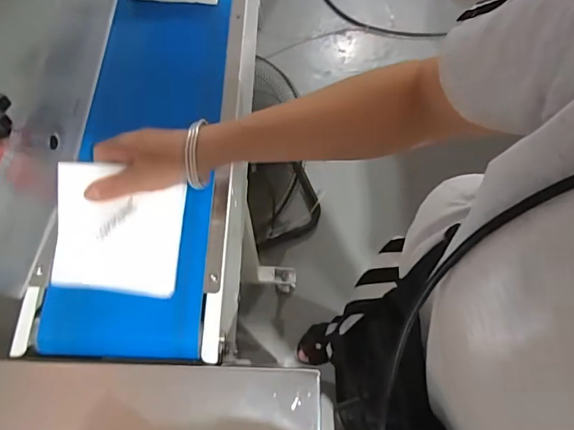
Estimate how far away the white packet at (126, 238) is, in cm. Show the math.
Edge pixels: (57, 222), (181, 237)
Actual span ≈ 12.2 cm
Span in pixels = √((181 − 57)² + (237 − 222)²) = 125 px
Focal length ≈ 430 px
Distance = focal length × actual span / span in pixels = 430 × 12.2 / 125 = 42.0 cm
